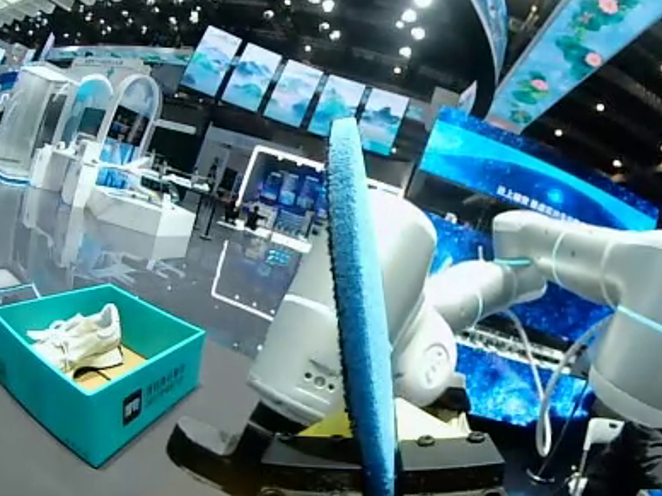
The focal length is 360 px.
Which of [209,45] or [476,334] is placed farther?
[209,45]

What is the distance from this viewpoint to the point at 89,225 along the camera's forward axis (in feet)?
14.168

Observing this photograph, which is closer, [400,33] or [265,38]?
[400,33]

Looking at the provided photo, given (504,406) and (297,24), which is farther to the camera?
(297,24)

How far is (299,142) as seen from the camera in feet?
22.055

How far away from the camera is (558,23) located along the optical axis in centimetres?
299.9

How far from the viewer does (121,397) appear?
0.449 metres

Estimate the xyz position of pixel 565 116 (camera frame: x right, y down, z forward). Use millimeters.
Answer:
(3958, -2407, 5040)

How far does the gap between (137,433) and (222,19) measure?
7.711 metres

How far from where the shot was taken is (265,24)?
598.4cm

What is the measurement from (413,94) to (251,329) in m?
5.247

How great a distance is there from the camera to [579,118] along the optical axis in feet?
16.065

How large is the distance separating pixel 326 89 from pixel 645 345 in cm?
700.4

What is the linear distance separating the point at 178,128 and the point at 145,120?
926 mm

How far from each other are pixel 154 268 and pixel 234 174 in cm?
303.9

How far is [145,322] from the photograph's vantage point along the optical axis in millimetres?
751

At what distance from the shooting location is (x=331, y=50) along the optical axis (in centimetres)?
641.7

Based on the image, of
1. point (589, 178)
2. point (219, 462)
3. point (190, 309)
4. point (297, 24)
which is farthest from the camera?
point (297, 24)

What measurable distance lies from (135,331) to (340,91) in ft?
21.511

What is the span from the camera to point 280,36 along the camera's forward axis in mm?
6327

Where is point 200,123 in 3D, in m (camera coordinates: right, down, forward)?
(-2.661, -2.449, 6.575)

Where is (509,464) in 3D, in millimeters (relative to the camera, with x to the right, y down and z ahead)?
(1130, 1452, 1871)

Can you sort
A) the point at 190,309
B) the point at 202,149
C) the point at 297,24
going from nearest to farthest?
the point at 190,309 < the point at 297,24 < the point at 202,149
